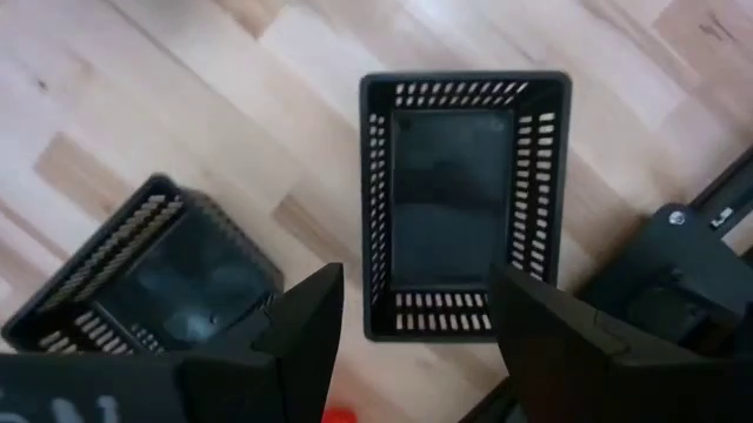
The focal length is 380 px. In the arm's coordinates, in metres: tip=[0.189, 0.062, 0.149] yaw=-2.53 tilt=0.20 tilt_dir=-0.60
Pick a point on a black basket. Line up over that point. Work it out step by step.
Black basket: at (460, 206)
Where the gripper would land: (413, 200)
Offset right in the image ≈ 0.035 m
Offset up in the image ≈ -0.005 m
Image right, in the arm's axes = (cos(yaw), sin(yaw)) = (cos(-2.53), sin(-2.53)) = (-0.819, -0.574)
Image up, in the arm's axes = (-sin(yaw), cos(yaw)) = (0.574, -0.819)
Move = offset right × image right + offset up × image up = 0.035 × (-0.819, -0.574) + (-0.005) × (0.574, -0.819) = (-0.032, -0.016) m
Target = tip + move = (0.189, 0.062) + (-0.032, -0.016) = (0.157, 0.046) m
Length of the move = √((-0.032)² + (-0.016)²) = 0.036 m
Lined up before moving (within 0.02 m)? 0.036 ≥ 0.02, so no
